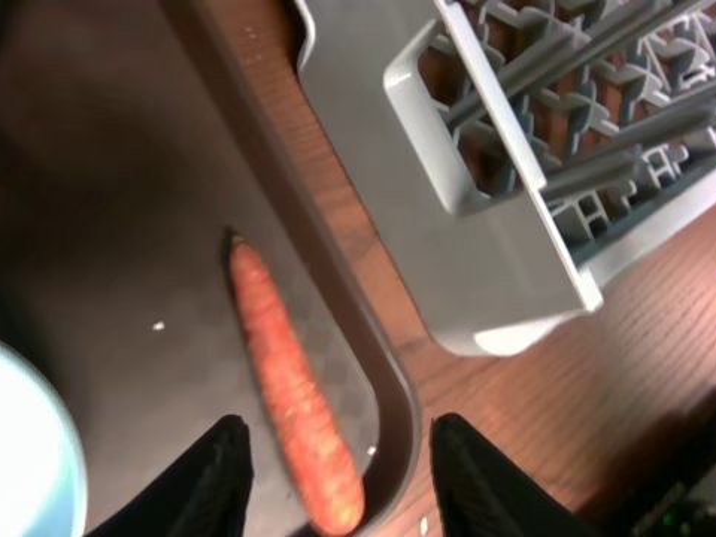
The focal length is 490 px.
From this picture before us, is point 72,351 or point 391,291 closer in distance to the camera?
point 72,351

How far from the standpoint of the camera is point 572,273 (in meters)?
0.160

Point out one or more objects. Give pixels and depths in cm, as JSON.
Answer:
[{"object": "dark brown serving tray", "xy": [370, 358], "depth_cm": 22.7}, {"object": "small orange carrot", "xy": [291, 391], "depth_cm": 19.5}]

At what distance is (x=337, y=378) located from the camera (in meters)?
0.226

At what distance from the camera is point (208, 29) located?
21.8 cm

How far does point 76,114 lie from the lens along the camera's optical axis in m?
0.196

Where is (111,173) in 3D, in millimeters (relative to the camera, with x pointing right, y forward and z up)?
(-104, 199, 40)

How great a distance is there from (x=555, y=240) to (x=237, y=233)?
0.131 m

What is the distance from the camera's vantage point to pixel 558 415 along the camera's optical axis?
0.276m

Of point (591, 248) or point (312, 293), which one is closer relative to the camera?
point (312, 293)

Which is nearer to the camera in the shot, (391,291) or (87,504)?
(87,504)

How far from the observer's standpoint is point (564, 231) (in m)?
0.280

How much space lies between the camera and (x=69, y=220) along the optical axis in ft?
0.627

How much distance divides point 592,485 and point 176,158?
0.283 m

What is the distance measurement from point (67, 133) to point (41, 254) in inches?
2.02

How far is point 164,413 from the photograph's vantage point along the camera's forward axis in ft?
0.644

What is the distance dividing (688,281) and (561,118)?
145mm

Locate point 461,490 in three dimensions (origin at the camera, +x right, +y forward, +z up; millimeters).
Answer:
(16, 77, -35)
